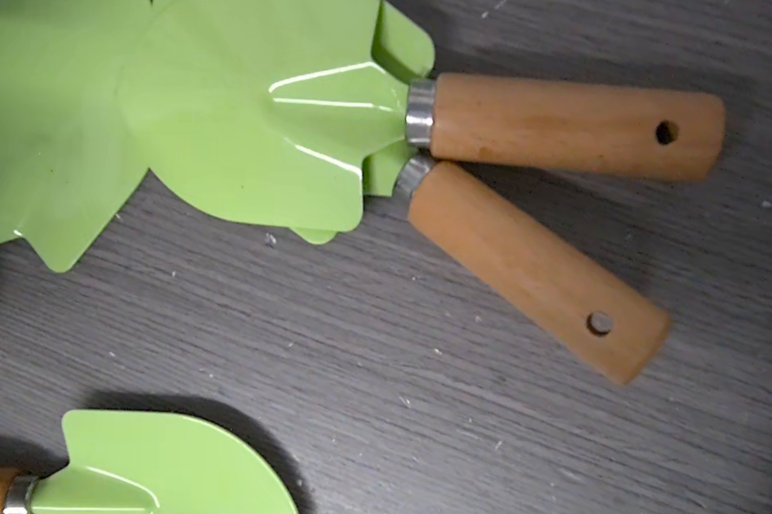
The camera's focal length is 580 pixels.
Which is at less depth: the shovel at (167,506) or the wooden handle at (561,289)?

That would be the wooden handle.

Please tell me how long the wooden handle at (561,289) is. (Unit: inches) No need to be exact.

3in or so.

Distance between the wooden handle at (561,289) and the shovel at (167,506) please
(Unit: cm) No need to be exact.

About 16cm.

